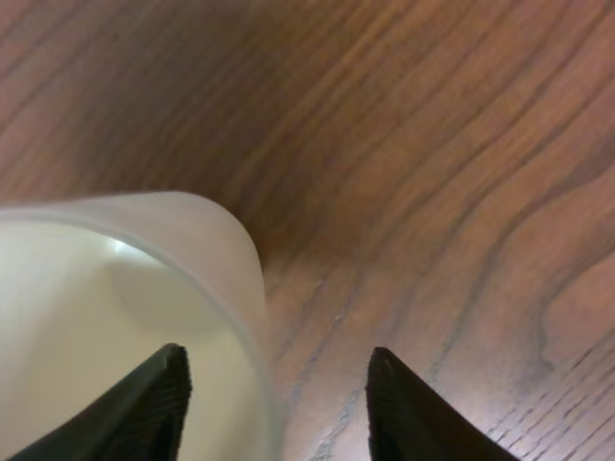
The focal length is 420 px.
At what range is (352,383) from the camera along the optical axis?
0.147 m

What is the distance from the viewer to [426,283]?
0.471ft

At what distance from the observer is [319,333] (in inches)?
5.80

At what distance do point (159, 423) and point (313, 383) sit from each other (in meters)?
0.093

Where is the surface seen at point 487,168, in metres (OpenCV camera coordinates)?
(0.059, -0.020, 0.141)

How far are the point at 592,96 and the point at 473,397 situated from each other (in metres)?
0.104

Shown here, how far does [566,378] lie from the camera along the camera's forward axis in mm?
141

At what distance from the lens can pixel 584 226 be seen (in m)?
0.139

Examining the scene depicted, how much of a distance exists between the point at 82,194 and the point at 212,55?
72mm

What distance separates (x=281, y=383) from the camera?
0.489ft

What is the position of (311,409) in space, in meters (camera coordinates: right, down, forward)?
(0.001, 0.064, 0.148)

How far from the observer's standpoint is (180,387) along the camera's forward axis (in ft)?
0.249

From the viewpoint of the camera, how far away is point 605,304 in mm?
139

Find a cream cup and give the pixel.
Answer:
(32,319)

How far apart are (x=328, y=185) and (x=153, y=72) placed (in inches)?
3.06
